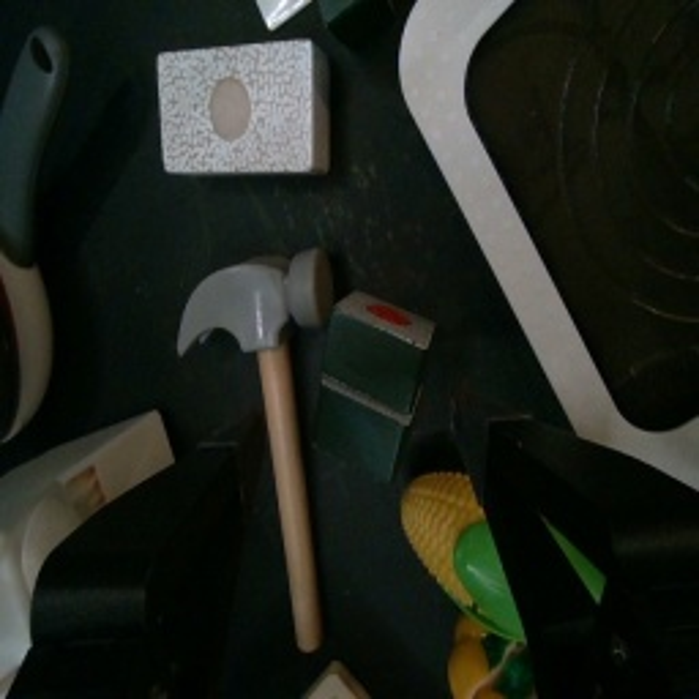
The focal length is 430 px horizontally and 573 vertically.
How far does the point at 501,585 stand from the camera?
15.5 cm

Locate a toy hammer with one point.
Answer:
(285, 438)

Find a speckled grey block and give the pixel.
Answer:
(247, 110)

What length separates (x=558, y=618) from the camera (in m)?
0.102

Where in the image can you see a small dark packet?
(369, 405)

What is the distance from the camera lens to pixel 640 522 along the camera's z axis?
2.88 inches

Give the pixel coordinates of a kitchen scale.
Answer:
(506, 192)

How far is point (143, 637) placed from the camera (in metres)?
0.069

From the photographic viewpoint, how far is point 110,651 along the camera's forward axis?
0.069 meters

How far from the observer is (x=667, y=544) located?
72 mm
